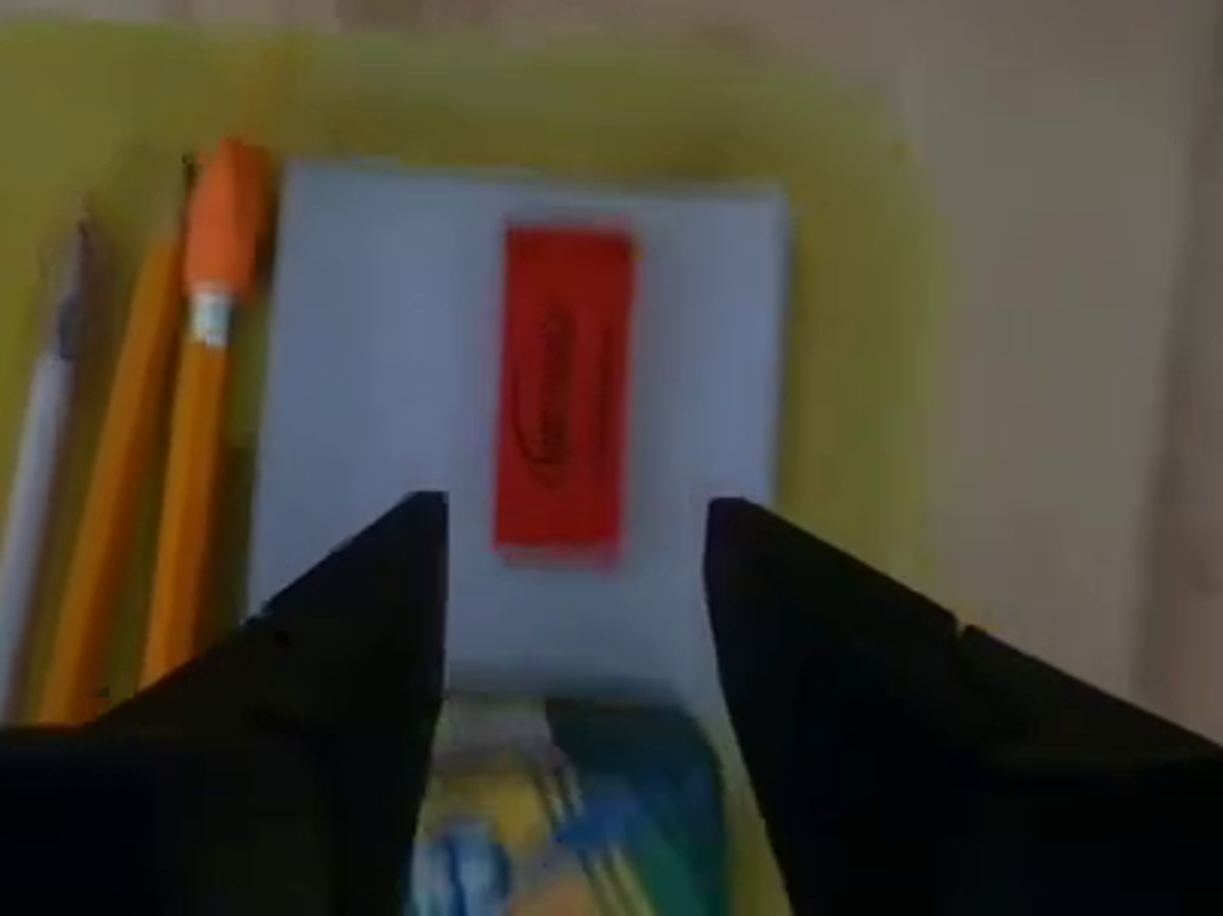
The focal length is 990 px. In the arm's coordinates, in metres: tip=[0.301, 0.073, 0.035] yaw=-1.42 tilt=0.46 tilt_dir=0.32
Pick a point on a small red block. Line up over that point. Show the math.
Small red block: pixel (562, 392)
Where the gripper would land: (595, 533)
Error right in the picture ≈ -0.005 m
Error up in the picture ≈ 0.020 m
Picture right, in the arm's axes = (cos(yaw), sin(yaw)) = (cos(-1.42), sin(-1.42)) = (0.150, -0.989)
Picture up, in the arm's axes = (-sin(yaw), cos(yaw)) = (0.989, 0.150)
Move = error right × picture right + error up × picture up = -0.005 × (0.150, -0.989) + 0.020 × (0.989, 0.150) = (0.019, 0.008) m
Target = tip + move = (0.301, 0.073) + (0.019, 0.008) = (0.320, 0.081) m
Distance to move = √(0.019² + 0.008²) = 0.021 m
Lined up already (within 0.02 m)? 0.021 ≥ 0.02, so no
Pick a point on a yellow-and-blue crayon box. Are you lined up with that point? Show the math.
Yellow-and-blue crayon box: pixel (559, 781)
Where the gripper would land: (595, 533)
Error right in the picture ≈ -0.005 m
Error up in the picture ≈ -0.033 m
Picture right, in the arm's axes = (cos(yaw), sin(yaw)) = (cos(-1.42), sin(-1.42)) = (0.150, -0.989)
Picture up, in the arm's axes = (-sin(yaw), cos(yaw)) = (0.989, 0.150)
Move = error right × picture right + error up × picture up = -0.005 × (0.150, -0.989) + (-0.033) × (0.989, 0.150) = (-0.033, 0.000) m
Target = tip + move = (0.301, 0.073) + (-0.033, 0.000) = (0.268, 0.073) m
Distance to move = √((-0.033)² + 0.000²) = 0.033 m
Lined up (within 0.02 m)? 0.033 ≥ 0.02, so no
